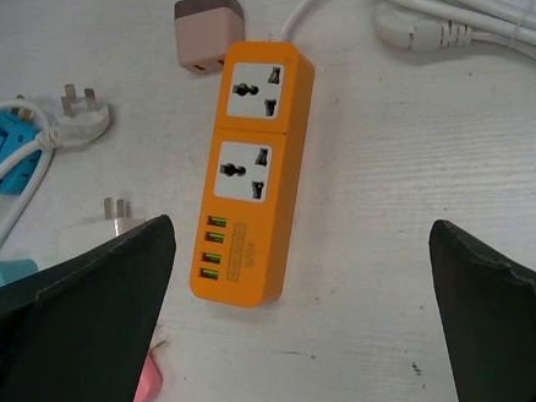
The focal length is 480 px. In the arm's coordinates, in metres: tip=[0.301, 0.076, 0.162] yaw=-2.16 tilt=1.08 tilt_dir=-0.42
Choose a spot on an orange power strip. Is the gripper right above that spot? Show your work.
Orange power strip: at (253, 184)
Where the gripper would land: (382, 244)
Error right in the picture ≈ -0.070 m
Error up in the picture ≈ 0.034 m
Picture right, in the arm's axes = (cos(yaw), sin(yaw)) = (cos(-2.16), sin(-2.16)) = (-0.556, -0.831)
Picture up, in the arm's axes = (-sin(yaw), cos(yaw)) = (0.831, -0.556)
Move = error right × picture right + error up × picture up = -0.070 × (-0.556, -0.831) + 0.034 × (0.831, -0.556) = (0.067, 0.039) m
Target = tip + move = (0.301, 0.076) + (0.067, 0.039) = (0.368, 0.115) m
Distance to move = √(0.067² + 0.039²) = 0.078 m
Lined up (within 0.02 m)? 0.078 ≥ 0.02, so no
